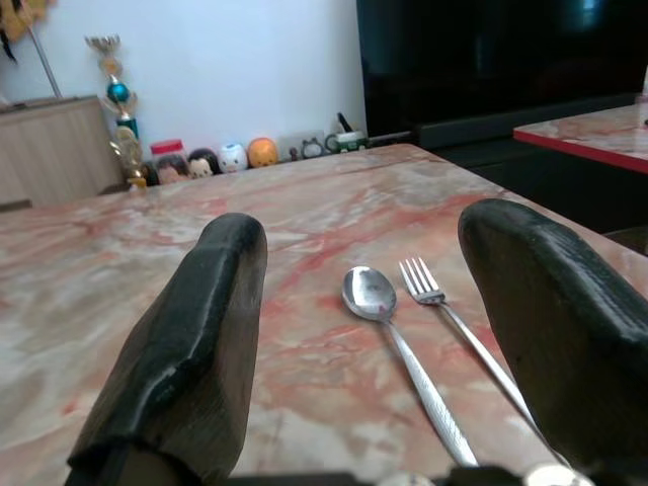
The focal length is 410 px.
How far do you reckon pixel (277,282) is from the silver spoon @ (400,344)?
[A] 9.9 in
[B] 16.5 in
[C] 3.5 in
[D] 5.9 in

D

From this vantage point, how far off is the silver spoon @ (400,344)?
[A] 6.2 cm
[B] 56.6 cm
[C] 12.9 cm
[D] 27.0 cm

D

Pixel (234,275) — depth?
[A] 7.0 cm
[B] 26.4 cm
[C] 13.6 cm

A

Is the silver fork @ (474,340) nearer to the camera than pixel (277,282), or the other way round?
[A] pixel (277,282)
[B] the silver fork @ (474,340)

B

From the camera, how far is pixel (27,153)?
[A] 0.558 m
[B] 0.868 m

B

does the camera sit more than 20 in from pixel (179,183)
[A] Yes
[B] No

A

